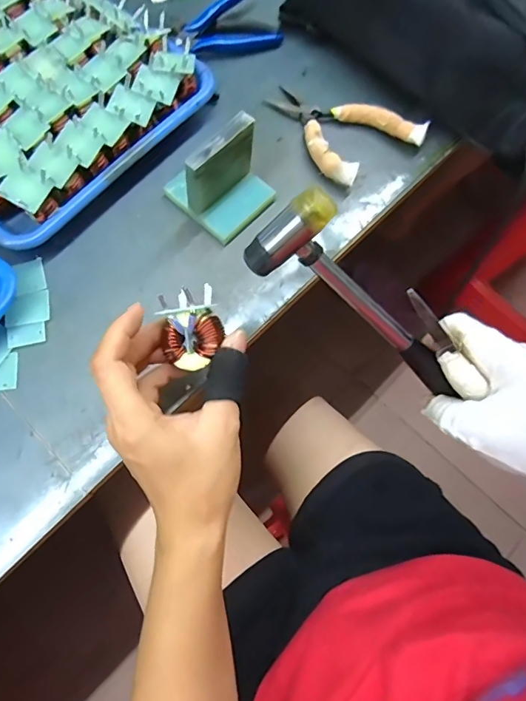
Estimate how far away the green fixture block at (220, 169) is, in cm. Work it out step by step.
Edge pixels: (168, 199), (255, 120)
Actual size parallel to the image plane: about 9.4 cm
Size in pixels = sqrt((255 - 168)^2 + (199 - 120)^2) = 118 px
Focal length: about 440 px
Depth = focal length * actual size / size in pixels = 440 * 9.4 / 118 = 35.1 cm
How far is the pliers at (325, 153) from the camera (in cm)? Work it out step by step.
Edge pixels: (264, 103), (426, 134)
Actual size parallel to the image plane: about 14.9 cm
Size in pixels = sqrt((426 - 264)^2 + (134 - 103)^2) = 165 px
Depth = focal length * actual size / size in pixels = 440 * 14.9 / 165 = 39.7 cm
